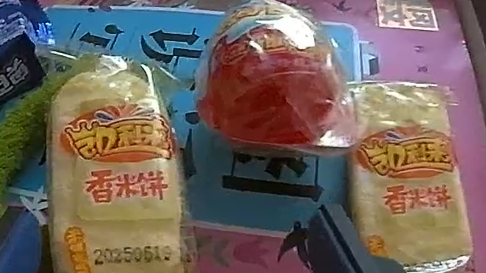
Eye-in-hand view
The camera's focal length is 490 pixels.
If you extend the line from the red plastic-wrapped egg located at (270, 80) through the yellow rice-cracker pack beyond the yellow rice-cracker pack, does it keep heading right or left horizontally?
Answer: Left.
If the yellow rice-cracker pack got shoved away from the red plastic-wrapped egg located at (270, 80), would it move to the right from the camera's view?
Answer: No.
